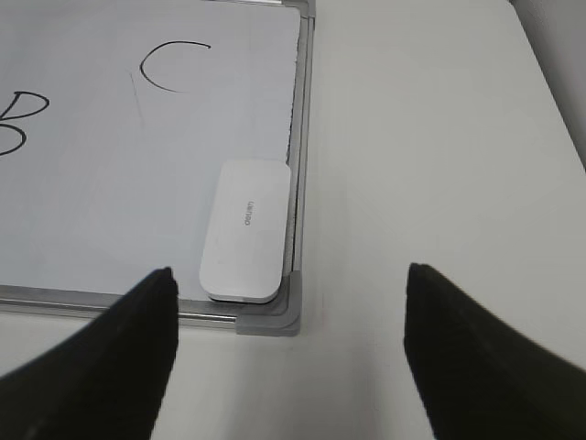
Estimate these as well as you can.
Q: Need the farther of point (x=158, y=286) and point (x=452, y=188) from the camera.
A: Point (x=452, y=188).
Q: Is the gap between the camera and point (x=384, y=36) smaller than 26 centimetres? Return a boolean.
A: False
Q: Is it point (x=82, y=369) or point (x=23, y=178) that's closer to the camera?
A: Point (x=82, y=369).
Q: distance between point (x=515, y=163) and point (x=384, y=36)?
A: 23.3 centimetres.
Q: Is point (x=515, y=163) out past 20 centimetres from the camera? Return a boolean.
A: True
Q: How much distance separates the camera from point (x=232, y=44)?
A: 52.9 centimetres.
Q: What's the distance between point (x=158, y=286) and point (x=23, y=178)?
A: 36.1 centimetres.
